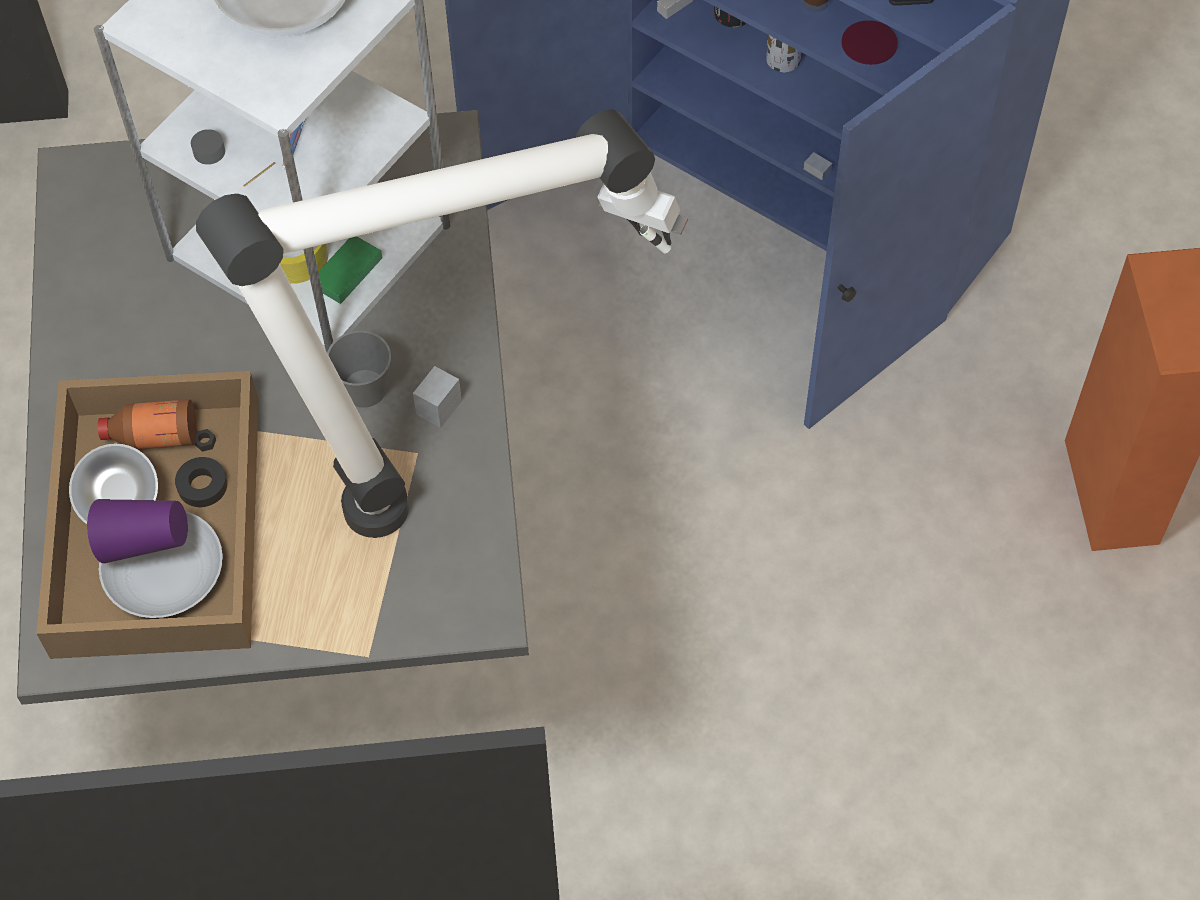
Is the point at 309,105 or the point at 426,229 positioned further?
the point at 426,229

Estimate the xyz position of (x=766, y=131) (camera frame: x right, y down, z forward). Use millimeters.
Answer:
(317, -606, 4121)

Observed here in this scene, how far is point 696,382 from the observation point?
4.057m

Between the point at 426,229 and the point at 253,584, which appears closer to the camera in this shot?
the point at 253,584

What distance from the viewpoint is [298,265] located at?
10.020ft

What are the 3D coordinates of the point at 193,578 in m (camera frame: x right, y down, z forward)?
(-0.537, 0.170, 2.860)

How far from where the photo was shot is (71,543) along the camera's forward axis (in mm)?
2893

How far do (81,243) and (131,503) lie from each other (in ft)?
1.781

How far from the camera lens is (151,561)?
2.873m

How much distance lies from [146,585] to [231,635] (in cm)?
15.8

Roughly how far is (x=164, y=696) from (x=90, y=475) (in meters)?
0.950

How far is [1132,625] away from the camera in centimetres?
379.1

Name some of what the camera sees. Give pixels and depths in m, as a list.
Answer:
- nut (205, 435): 2.969 m

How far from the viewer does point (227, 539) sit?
2893 millimetres

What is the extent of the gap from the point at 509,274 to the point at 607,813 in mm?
1117

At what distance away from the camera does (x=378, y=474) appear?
9.170ft

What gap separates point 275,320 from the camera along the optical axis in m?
2.411

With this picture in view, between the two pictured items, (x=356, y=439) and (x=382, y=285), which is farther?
(x=382, y=285)
